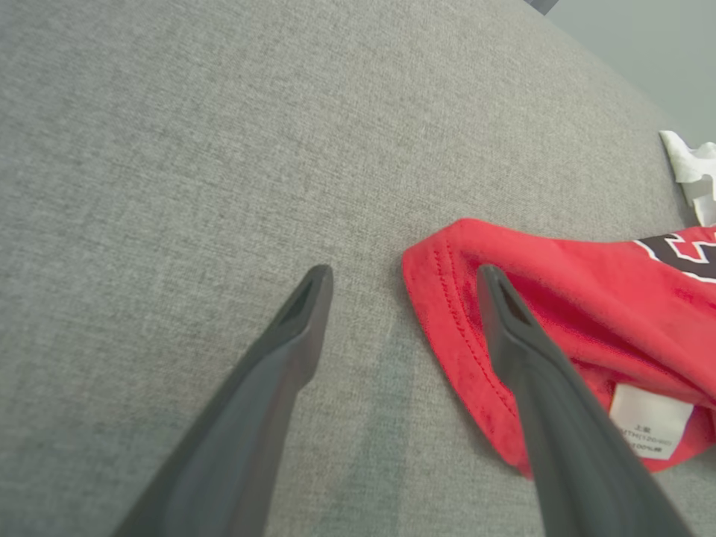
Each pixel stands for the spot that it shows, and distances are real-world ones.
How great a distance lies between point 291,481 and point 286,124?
0.117m

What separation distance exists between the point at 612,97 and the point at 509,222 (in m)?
0.199

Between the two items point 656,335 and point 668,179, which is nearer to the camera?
point 656,335

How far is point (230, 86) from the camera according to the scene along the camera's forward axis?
0.132 m

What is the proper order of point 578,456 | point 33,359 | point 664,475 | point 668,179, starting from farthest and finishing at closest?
1. point 668,179
2. point 664,475
3. point 33,359
4. point 578,456

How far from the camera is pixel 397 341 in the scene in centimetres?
12.7

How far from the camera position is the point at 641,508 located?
0.050m

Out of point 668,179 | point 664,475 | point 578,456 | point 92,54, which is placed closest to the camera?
point 578,456

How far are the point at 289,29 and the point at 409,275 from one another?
115 mm

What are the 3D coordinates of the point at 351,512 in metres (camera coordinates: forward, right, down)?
(0.110, -0.002, 0.073)

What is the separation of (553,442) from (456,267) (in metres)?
0.072

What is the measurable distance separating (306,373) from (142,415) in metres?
0.047

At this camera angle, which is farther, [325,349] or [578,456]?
[325,349]

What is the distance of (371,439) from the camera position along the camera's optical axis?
11.6cm

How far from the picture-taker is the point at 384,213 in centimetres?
14.0

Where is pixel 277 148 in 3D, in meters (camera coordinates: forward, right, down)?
(0.131, -0.028, -0.042)

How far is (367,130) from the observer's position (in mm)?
149

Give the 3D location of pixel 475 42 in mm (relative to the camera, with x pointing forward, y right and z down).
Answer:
(206, 69, -133)

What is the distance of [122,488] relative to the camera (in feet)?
0.307

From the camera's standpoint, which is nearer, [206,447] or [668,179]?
[206,447]

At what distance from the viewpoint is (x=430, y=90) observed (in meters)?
0.173

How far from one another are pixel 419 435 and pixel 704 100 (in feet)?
2.929

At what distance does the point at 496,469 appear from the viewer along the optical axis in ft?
0.422
